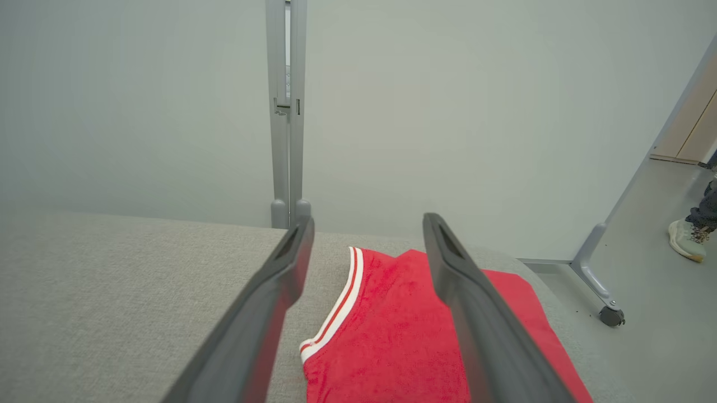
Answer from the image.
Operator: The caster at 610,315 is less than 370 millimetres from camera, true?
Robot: No.
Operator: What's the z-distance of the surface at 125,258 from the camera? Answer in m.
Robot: 0.324 metres.
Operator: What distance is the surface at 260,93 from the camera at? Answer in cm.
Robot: 52.3 centimetres.
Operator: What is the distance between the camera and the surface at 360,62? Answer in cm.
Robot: 52.0 centimetres.
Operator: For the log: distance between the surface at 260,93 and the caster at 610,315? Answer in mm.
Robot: 1175 millimetres.
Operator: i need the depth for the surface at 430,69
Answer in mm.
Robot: 541 millimetres.
